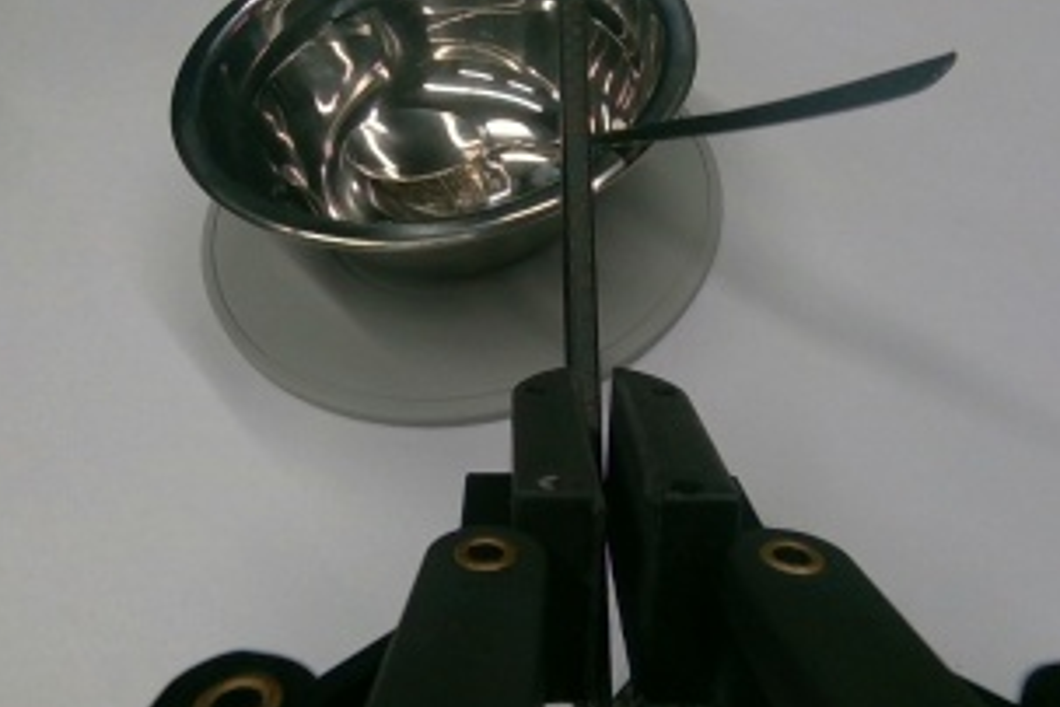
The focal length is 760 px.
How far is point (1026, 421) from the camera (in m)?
0.184
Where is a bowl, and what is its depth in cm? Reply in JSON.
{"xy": [365, 92], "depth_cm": 24.0}
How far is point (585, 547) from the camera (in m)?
0.076
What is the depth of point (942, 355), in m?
0.196
